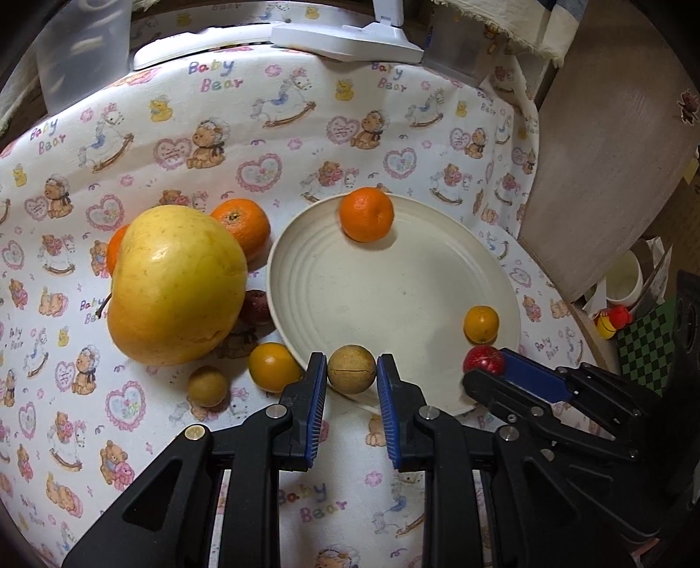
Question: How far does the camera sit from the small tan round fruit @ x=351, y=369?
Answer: 11.5 centimetres

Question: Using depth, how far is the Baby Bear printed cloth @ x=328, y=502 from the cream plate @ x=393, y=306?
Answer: 14.1 centimetres

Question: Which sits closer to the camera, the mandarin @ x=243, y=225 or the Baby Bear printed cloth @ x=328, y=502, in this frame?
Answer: the Baby Bear printed cloth

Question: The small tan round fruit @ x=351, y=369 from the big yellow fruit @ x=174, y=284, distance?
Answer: 8.5 centimetres

